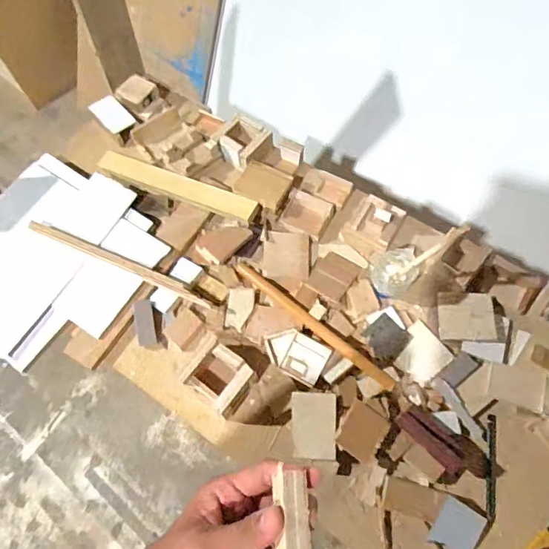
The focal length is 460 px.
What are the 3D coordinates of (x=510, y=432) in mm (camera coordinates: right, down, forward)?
(361, 243, 699)

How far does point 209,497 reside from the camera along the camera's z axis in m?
0.334

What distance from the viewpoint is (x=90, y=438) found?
1.457 meters

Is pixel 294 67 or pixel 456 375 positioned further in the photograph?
pixel 294 67

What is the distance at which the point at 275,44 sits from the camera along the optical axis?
1471 millimetres

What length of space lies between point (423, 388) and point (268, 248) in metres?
0.349

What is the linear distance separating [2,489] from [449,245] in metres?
1.484

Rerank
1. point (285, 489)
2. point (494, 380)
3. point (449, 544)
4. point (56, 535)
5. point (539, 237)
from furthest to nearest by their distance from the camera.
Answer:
point (56, 535)
point (539, 237)
point (494, 380)
point (449, 544)
point (285, 489)

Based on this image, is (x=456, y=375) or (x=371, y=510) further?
(x=456, y=375)

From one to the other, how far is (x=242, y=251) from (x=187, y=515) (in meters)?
0.535

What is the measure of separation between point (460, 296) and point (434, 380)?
153mm

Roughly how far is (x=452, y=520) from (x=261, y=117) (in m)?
1.337

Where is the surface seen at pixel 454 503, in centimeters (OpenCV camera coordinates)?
(25.2, 32.1, 63.9)

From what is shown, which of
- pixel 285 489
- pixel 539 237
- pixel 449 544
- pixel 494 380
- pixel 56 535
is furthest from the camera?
pixel 56 535

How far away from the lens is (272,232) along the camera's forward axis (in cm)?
82.9

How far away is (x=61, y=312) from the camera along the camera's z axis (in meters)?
0.777

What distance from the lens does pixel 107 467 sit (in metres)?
1.423

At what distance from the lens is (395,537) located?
2.090 ft

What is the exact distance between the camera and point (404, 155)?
4.560ft

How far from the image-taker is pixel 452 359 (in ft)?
2.402

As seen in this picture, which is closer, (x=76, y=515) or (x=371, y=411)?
(x=371, y=411)

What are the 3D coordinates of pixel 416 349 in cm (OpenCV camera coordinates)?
(23.1, 12.1, 74.1)

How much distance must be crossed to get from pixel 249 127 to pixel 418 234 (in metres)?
0.388
